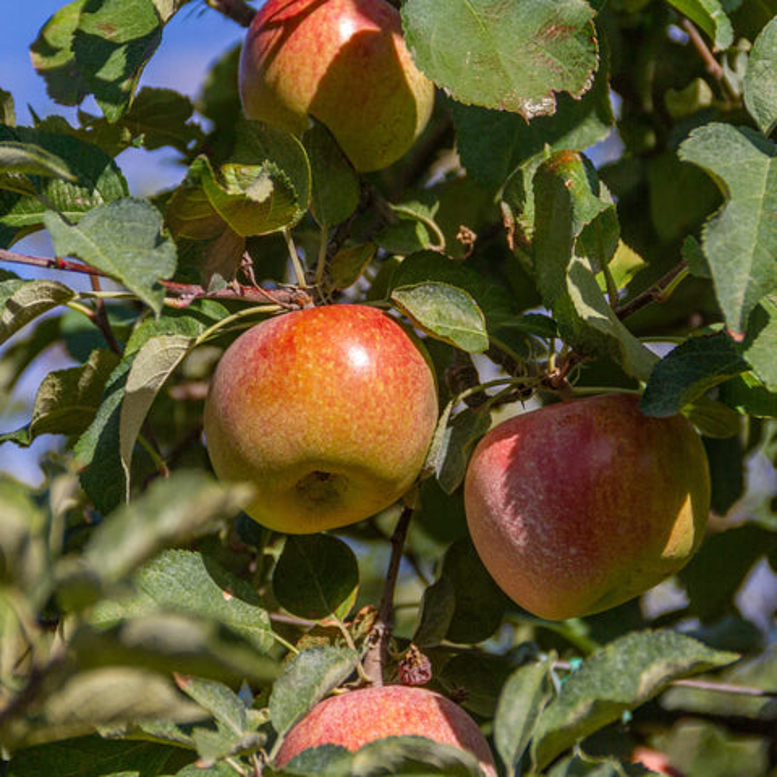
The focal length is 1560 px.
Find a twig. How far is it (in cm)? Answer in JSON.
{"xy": [387, 604], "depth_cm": 56.5}
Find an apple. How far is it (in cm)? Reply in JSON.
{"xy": [585, 504], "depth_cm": 49.9}
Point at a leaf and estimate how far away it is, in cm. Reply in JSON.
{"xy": [580, 261], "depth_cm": 50.6}
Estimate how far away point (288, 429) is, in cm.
50.2
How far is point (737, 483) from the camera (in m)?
0.734
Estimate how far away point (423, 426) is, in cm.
52.9
